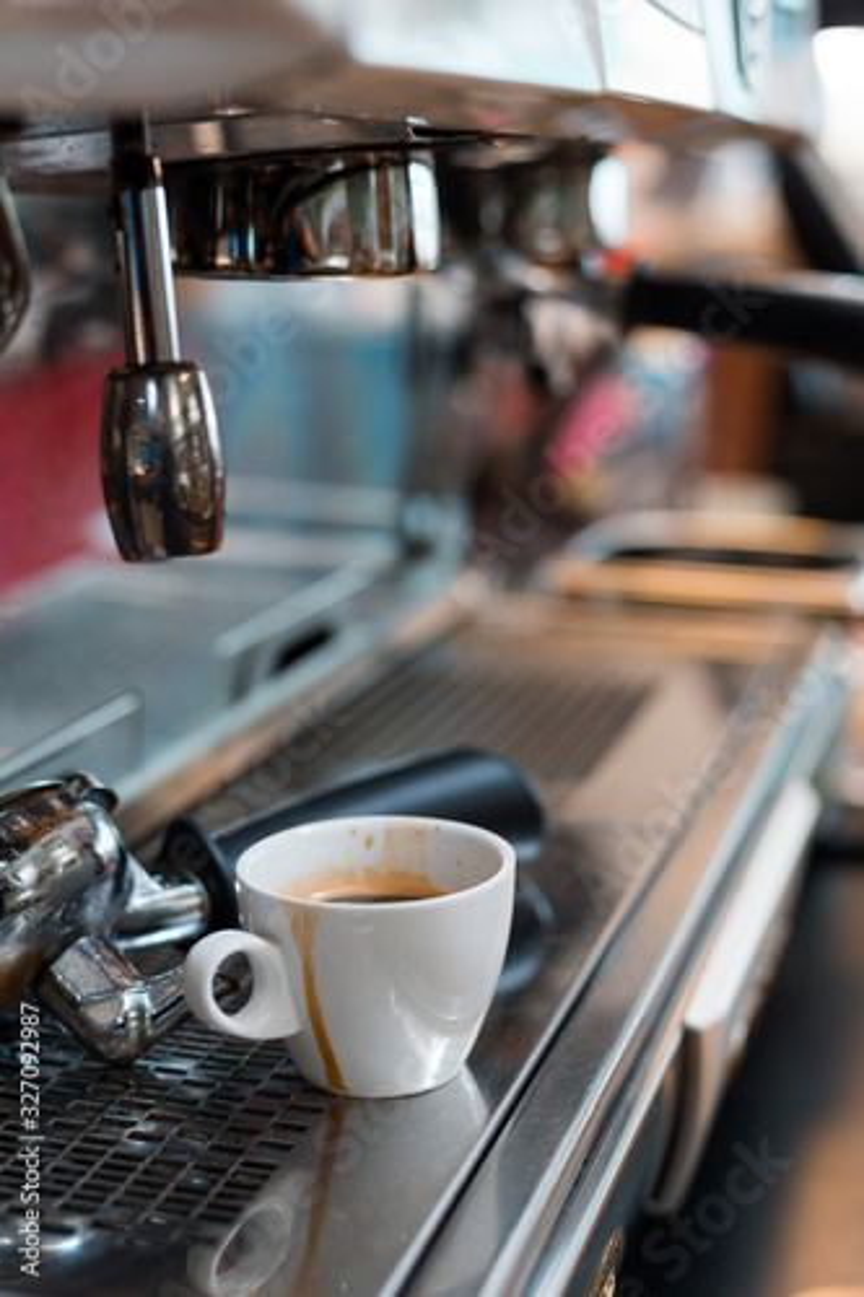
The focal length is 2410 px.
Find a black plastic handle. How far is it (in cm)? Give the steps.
Pixel: (369, 795)
Edge pixels: (159, 859), (528, 782)
Size in the image = sqrt((528 - 159)**2 + (859 - 782)**2) = 377 px
Actual size ~ 11.1 cm
Distance from the camera = focal length * actual size / size in the image = 2410 * 11.1 / 377 = 71.0 cm
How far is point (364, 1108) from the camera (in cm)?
58.1
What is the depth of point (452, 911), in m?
0.562
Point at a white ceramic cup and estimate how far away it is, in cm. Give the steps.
Pixel: (367, 948)
Edge pixels: (201, 1018), (515, 883)
Size in the image = sqrt((515 - 201)**2 + (1018 - 883)**2) = 342 px
Actual size ~ 8.1 cm
Distance from the camera = focal length * actual size / size in the image = 2410 * 8.1 / 342 = 57.1 cm
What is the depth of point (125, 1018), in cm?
59.4
